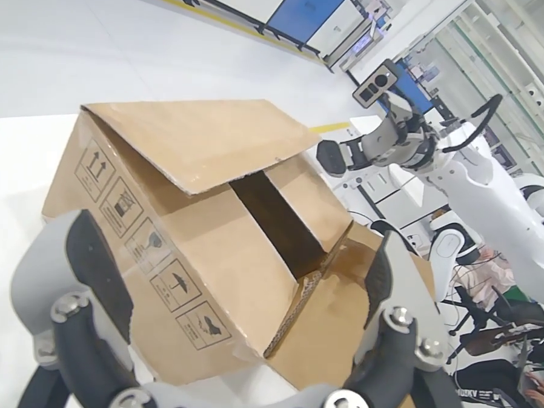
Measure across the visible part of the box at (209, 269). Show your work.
Physical size ≈ 28.4 cm
Opposite edges: (206, 377), (216, 101)
Size in the image = sqrt((216 - 206)^2 + (377 - 101)^2) = 276 px
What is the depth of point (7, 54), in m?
1.188
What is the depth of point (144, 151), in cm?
20.8
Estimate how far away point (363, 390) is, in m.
0.064
